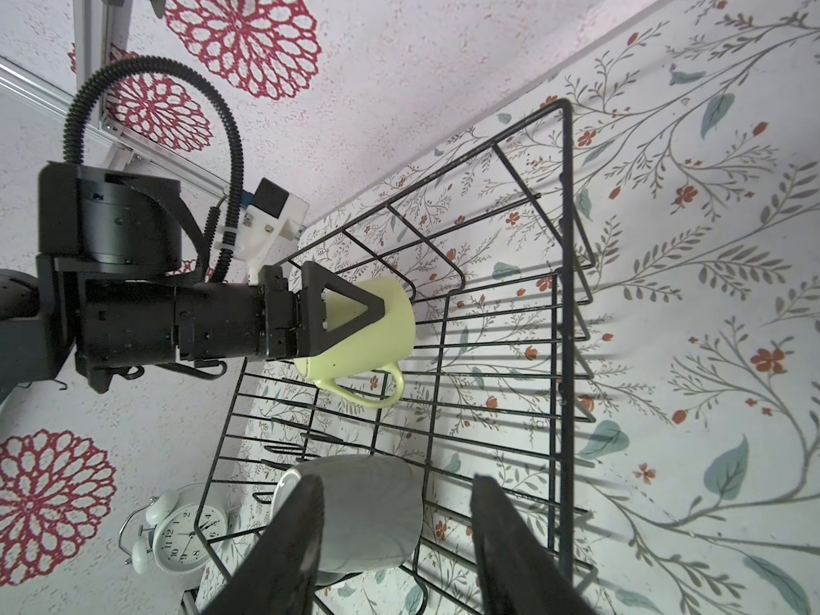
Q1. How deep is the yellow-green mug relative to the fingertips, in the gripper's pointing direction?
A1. 19 cm

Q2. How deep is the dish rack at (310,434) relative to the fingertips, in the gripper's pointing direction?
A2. 28 cm

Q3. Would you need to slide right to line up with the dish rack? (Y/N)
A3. N

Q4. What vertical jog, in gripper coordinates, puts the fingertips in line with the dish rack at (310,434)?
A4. 28 cm down

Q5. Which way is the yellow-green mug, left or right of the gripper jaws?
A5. left

